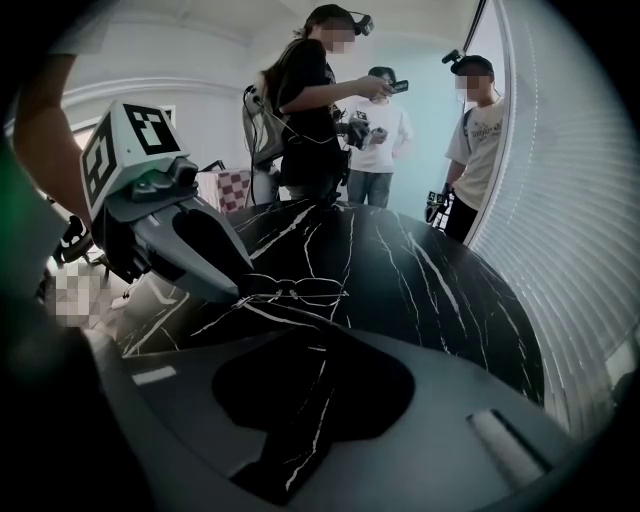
Point to the black marble table.
Answer:
(x=451, y=291)
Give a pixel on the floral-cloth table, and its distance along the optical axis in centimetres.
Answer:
I can't see the floral-cloth table here.
